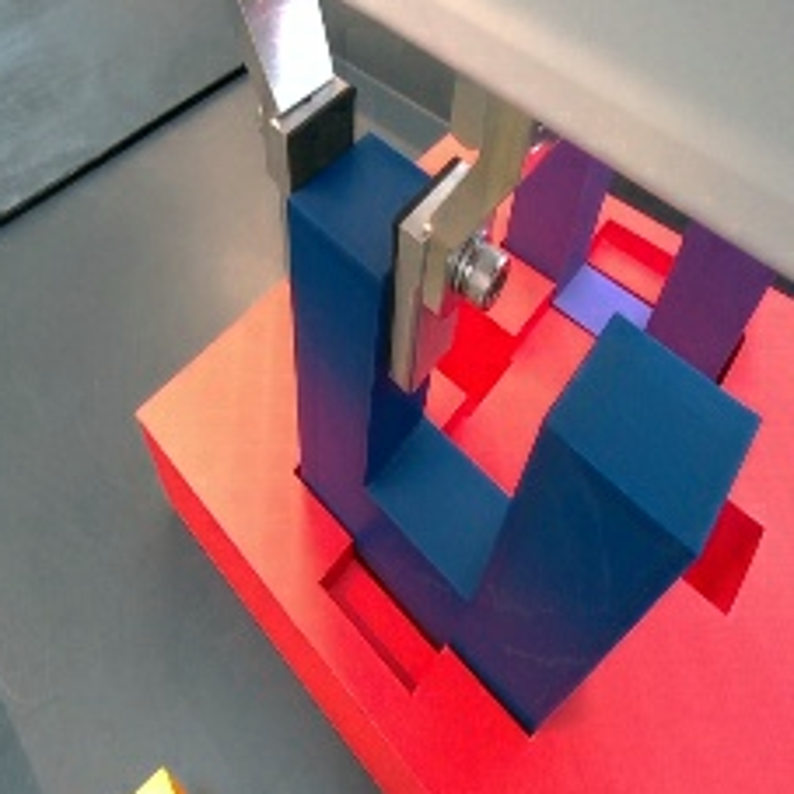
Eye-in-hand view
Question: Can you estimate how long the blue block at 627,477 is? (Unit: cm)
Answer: roughly 9.1 cm

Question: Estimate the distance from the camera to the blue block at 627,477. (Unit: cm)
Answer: roughly 10.3 cm

